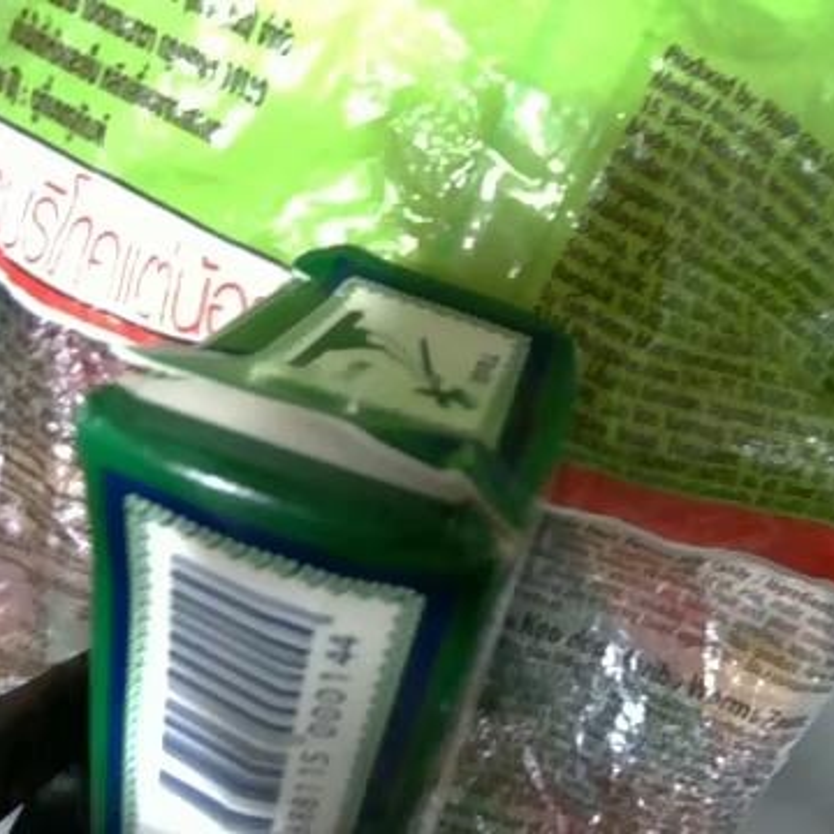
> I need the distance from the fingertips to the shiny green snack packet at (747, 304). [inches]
The shiny green snack packet at (747, 304) lies roughly 2 inches from the fingertips.
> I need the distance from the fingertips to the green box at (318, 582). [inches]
The green box at (318, 582) lies roughly 2 inches from the fingertips.
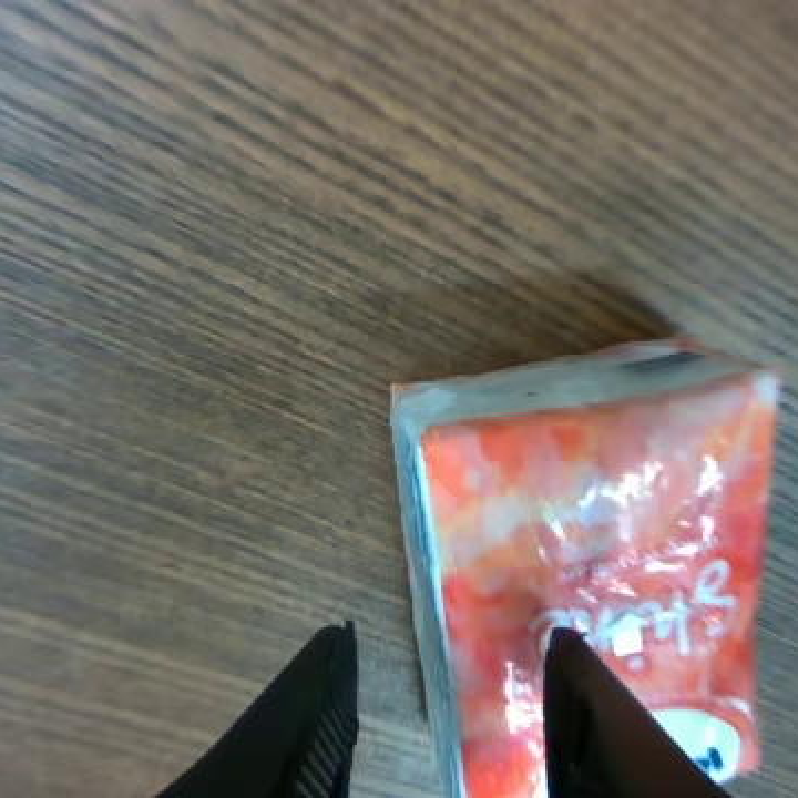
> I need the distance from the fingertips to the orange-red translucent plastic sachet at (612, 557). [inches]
The orange-red translucent plastic sachet at (612, 557) lies roughly 1 inch from the fingertips.
